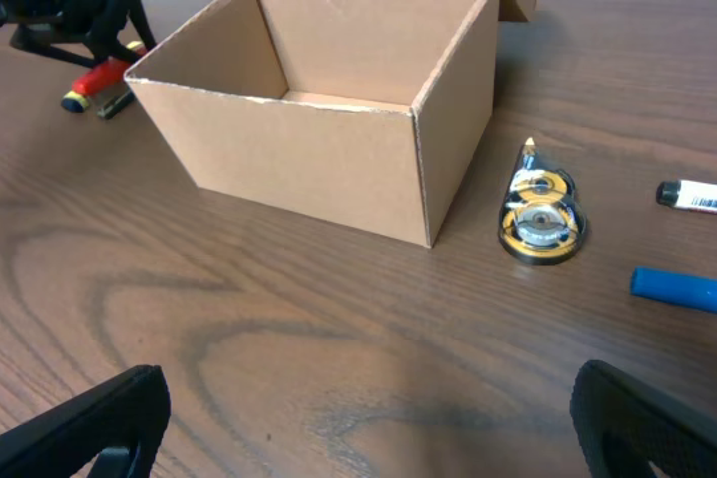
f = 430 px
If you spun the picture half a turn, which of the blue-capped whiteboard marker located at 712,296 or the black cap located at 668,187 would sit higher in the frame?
the blue-capped whiteboard marker
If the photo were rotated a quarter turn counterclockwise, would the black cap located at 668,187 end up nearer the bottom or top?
top
